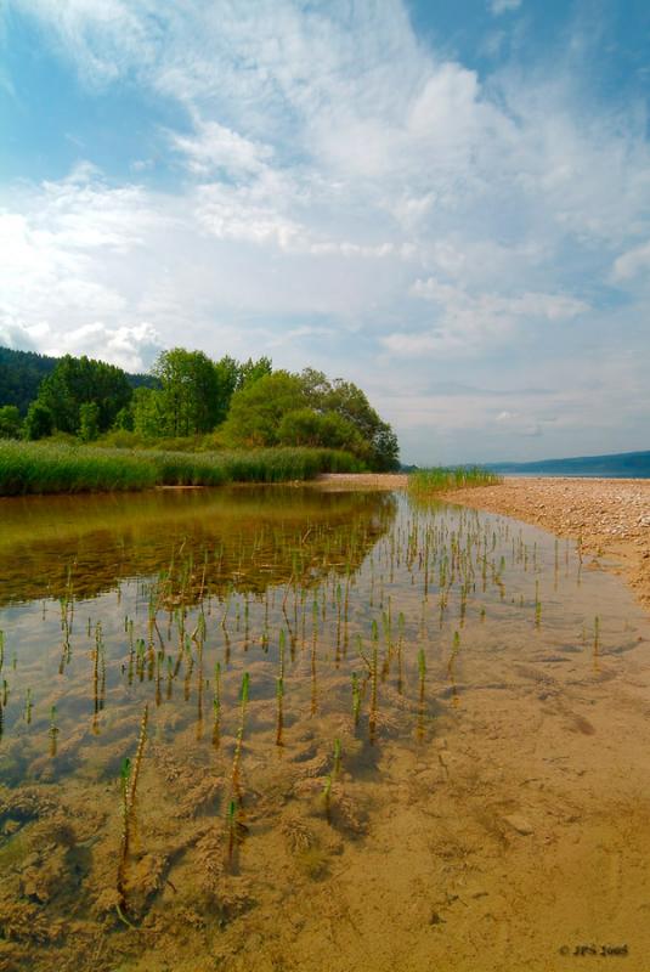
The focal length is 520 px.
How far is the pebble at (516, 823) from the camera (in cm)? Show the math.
Opposite edges: (508, 814), (532, 834)
Actual size ≈ 17.0 cm
Apparent size = √((532 − 508)² + (834 − 814)²) = 31 px
Depth = focal length × actual size ÷ apparent size = 520 × 17.0 ÷ 31 = 285.2 cm
